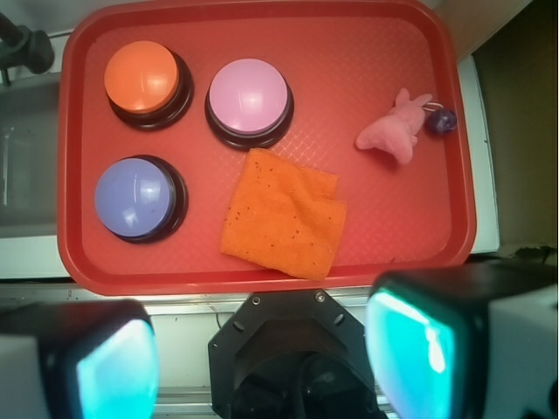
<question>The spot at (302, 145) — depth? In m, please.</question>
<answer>Its depth is about 0.290 m.</answer>
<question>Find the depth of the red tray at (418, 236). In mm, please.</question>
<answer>It's roughly 286 mm from the lens.</answer>
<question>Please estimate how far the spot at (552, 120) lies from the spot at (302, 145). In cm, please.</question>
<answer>Somewhere around 22.9 cm.</answer>
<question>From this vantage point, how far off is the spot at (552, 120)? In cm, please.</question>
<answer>22.6 cm from the camera.</answer>
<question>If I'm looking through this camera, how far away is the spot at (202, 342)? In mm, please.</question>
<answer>It's 284 mm away.</answer>
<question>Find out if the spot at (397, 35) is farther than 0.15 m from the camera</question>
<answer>yes</answer>
